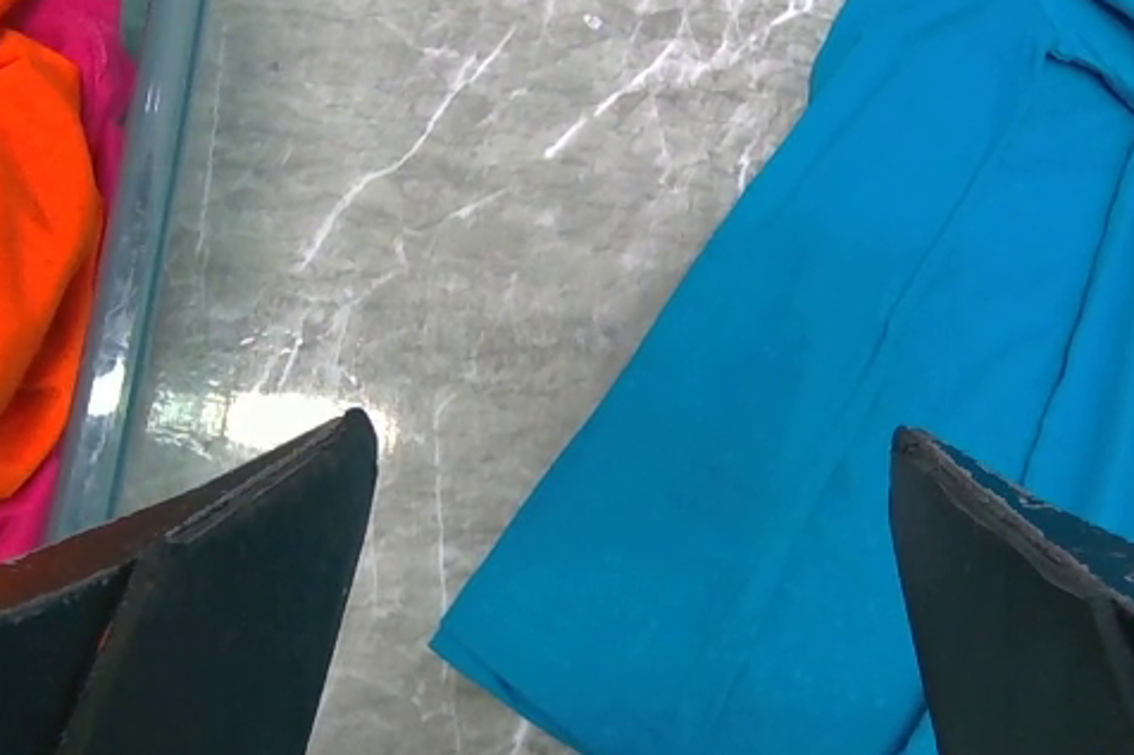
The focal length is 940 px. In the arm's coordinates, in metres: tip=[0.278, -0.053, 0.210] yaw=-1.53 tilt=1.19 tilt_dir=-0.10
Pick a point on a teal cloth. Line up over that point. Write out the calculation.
Teal cloth: at (968, 256)
Spot straight below the gripper: (468, 529)
Error right in the image ≈ 0.210 m
Error up in the image ≈ 0.128 m
Image right, in the arm's axes = (cos(yaw), sin(yaw)) = (cos(-1.53), sin(-1.53)) = (0.041, -0.999)
Image up, in the arm's axes = (-sin(yaw), cos(yaw)) = (0.999, 0.041)
Move = error right · image right + error up · image up = 0.210 · (0.041, -0.999) + 0.128 · (0.999, 0.041) = (0.136, -0.205) m
New position = tip + move = (0.278, -0.053) + (0.136, -0.205) = (0.414, -0.258) m
Length of the move = √(0.136² + (-0.205)²) = 0.246 m
Lined up before moving (within 0.02 m)? 0.246 ≥ 0.02, so no
